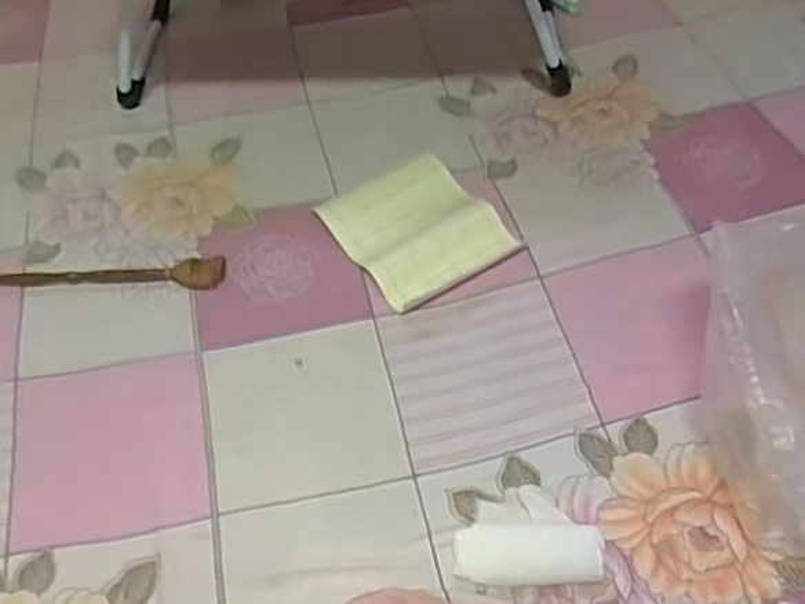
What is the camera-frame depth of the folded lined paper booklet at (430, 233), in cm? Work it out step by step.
Edge pixels: (314, 208), (521, 245)
Real span parallel to the image plane ≈ 26.0 cm
Span in pixels = √((521 − 314)² + (245 − 208)²) = 210 px
Focal length ≈ 790 px
Depth = focal length × real span / span in pixels = 790 × 26.0 / 210 = 97.8 cm
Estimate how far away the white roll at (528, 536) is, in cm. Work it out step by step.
Edge pixels: (453, 544), (602, 537)
Real span parallel to the image plane ≈ 14.0 cm
Span in pixels = √((602 − 453)² + (544 − 537)²) = 149 px
Depth = focal length × real span / span in pixels = 790 × 14.0 / 149 = 74.2 cm
